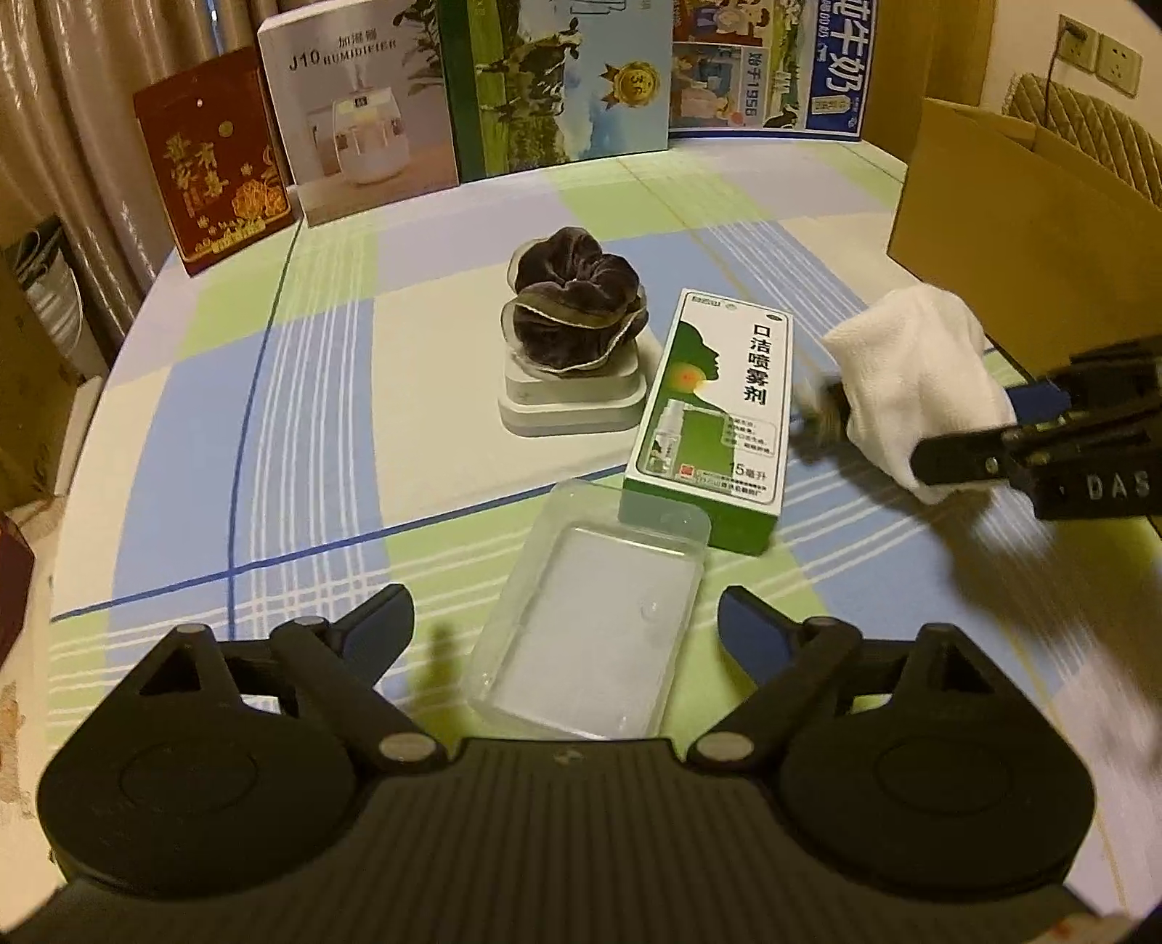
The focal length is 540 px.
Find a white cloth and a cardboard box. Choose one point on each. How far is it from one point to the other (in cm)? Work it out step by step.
White cloth: pixel (909, 359), depth ≈ 16.5 cm
Cardboard box: pixel (712, 434), depth ≈ 18.9 cm
Difference across the image ≈ 7.7 cm
Depth difference = 18.9 − 16.5 = 2.4 cm
Distance = √(difference across the image² + depth difference²) = √(7.7² + 2.4²) = 8.1 cm
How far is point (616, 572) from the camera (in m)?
0.189
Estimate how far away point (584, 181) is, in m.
0.400
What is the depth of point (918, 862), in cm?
3.4
